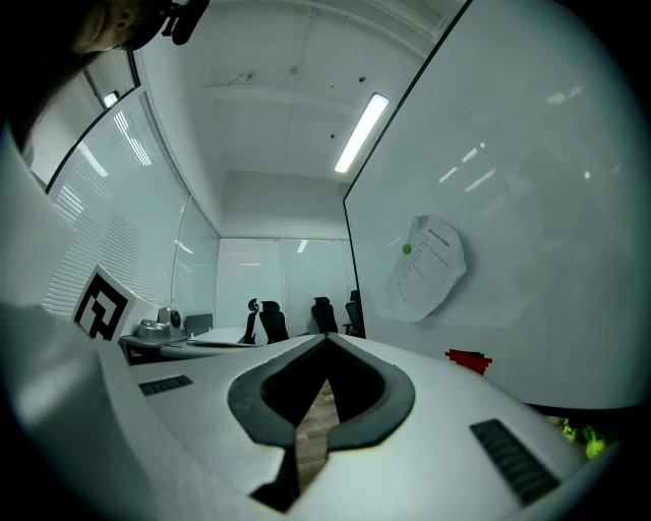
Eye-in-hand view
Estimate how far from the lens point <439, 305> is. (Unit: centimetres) 33.2
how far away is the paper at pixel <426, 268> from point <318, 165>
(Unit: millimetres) 3207
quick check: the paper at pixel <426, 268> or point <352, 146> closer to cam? paper at pixel <426, 268>
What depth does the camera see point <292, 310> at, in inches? 102.9
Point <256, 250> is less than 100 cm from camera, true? No
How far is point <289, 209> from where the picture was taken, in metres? 3.017
